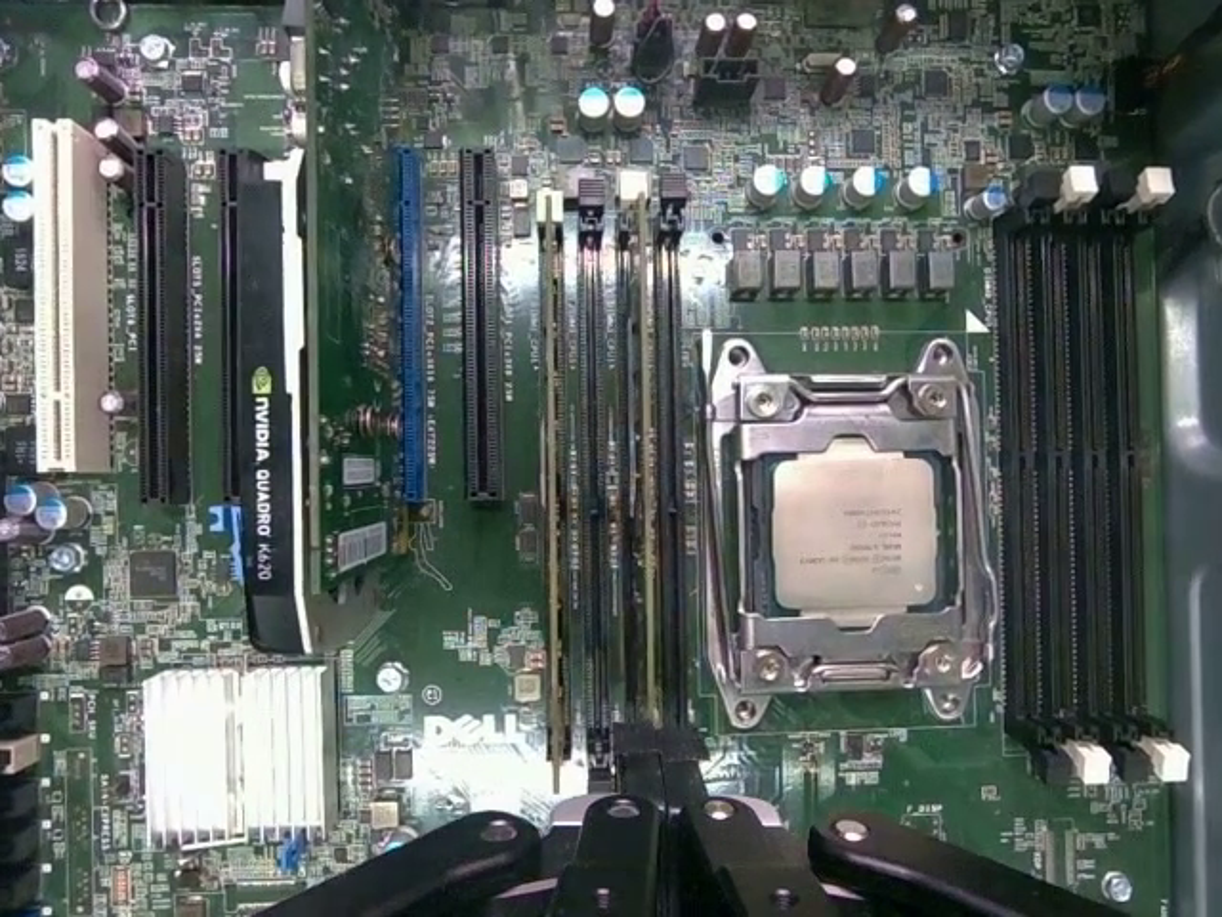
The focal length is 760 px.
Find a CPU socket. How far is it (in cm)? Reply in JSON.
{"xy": [842, 482], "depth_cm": 19.7}
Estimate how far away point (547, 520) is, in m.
0.194
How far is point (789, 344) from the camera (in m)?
0.204
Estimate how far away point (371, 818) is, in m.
0.197
